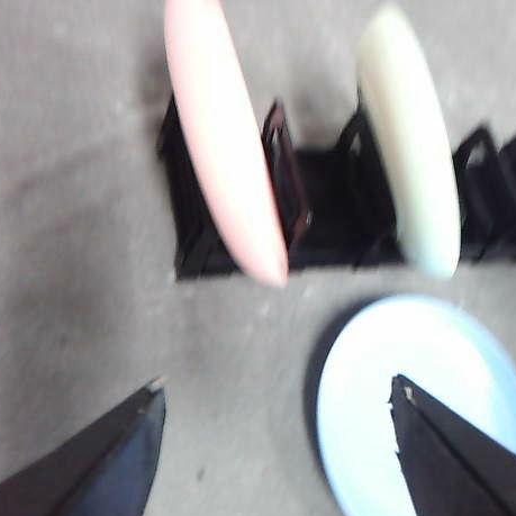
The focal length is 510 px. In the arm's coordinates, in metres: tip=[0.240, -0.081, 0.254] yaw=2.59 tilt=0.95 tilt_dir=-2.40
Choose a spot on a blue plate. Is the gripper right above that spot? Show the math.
Blue plate: pixel (422, 337)
Spot straight below the gripper: (143, 507)
Offset right in the picture ≈ 0.220 m
Offset up in the picture ≈ 0.141 m
Picture right, in the arm's axes = (cos(yaw), sin(yaw)) = (cos(2.59), sin(2.59)) = (-0.852, 0.524)
Picture up, in the arm's axes = (-sin(yaw), cos(yaw)) = (-0.524, -0.852)
Move = offset right × picture right + offset up × picture up = 0.220 × (-0.852, 0.524) + 0.141 × (-0.524, -0.852) = (-0.261, -0.005) m
Goal = tip + move = (0.240, -0.081) + (-0.261, -0.005) = (-0.021, -0.086) m
Distance to move = √((-0.261)² + (-0.005)²) = 0.261 m
Lined up (within 0.02 m)? 0.261 ≥ 0.02, so no
